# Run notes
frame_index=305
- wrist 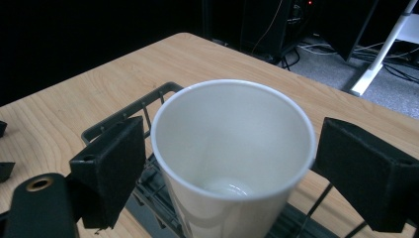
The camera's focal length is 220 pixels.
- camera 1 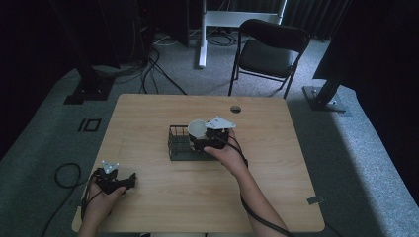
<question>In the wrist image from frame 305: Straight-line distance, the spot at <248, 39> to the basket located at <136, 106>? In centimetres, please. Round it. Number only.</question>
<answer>143</answer>
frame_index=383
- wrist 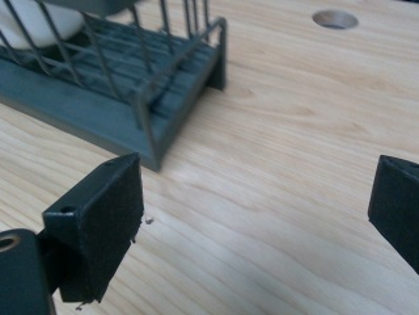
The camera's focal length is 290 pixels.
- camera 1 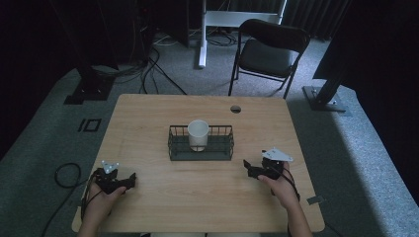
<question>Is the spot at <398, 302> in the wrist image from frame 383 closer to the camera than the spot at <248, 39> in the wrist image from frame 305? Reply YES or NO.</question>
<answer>YES</answer>
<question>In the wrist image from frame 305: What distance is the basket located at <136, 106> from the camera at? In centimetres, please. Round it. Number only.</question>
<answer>18</answer>
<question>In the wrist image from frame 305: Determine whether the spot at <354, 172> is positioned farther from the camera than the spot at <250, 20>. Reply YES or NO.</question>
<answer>NO</answer>
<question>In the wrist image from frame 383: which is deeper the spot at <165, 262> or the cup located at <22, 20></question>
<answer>cup located at <22, 20></answer>
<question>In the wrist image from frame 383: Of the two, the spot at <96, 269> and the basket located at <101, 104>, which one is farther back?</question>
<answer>basket located at <101, 104></answer>
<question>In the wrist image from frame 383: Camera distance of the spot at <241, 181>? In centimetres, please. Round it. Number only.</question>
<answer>17</answer>
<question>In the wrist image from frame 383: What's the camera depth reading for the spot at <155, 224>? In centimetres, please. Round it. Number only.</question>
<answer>16</answer>
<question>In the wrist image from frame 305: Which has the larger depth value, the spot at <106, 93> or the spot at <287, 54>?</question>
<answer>spot at <287, 54></answer>
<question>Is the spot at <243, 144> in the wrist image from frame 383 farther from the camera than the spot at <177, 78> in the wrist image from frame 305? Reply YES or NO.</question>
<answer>NO</answer>
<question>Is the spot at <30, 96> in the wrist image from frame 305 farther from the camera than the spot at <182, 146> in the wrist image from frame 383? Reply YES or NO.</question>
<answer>YES</answer>
